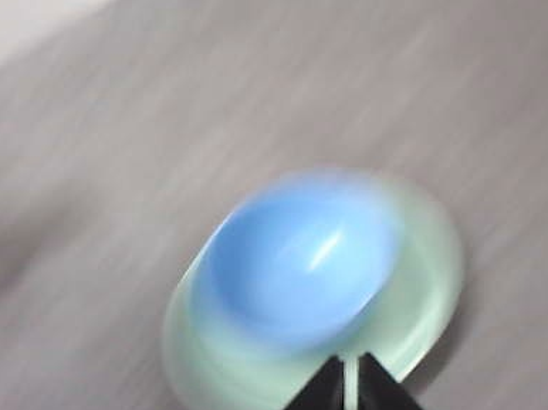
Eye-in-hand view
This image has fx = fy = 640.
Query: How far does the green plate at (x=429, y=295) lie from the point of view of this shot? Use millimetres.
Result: 447
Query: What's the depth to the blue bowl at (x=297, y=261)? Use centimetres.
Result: 49.0
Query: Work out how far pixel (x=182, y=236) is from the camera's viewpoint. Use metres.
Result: 0.556
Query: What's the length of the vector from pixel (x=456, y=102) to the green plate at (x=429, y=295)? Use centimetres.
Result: 23.8
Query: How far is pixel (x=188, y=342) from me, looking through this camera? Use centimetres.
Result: 47.7
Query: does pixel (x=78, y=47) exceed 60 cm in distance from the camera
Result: Yes.
